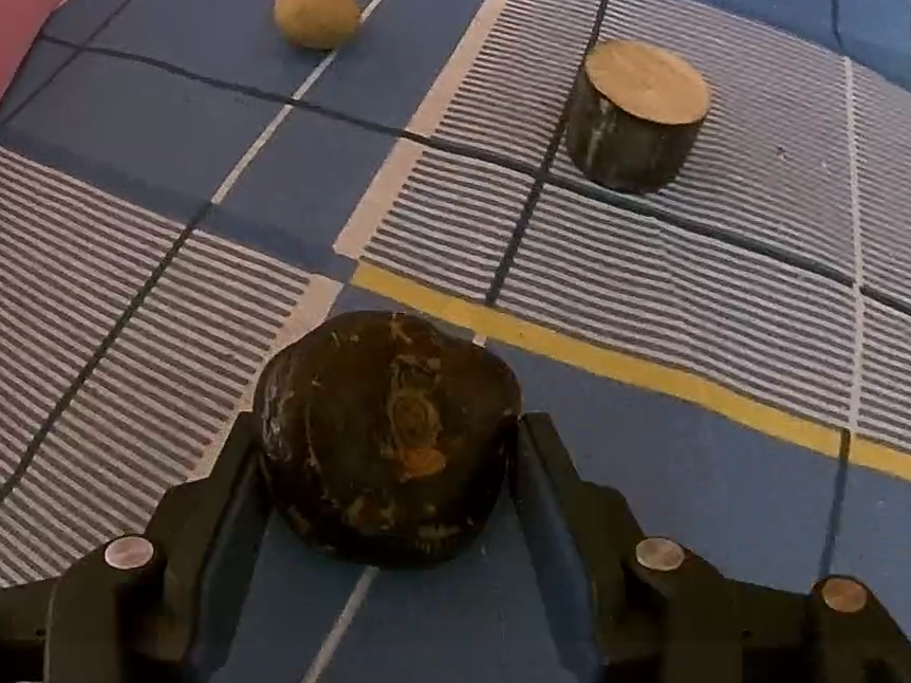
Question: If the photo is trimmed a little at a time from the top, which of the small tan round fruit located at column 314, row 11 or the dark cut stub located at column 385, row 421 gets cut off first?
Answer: The small tan round fruit

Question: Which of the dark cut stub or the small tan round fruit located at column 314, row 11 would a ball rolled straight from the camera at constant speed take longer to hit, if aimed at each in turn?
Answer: The small tan round fruit

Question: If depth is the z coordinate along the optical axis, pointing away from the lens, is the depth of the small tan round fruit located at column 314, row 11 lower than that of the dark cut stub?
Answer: No

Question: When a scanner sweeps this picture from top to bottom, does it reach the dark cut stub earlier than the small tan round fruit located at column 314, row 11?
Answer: No

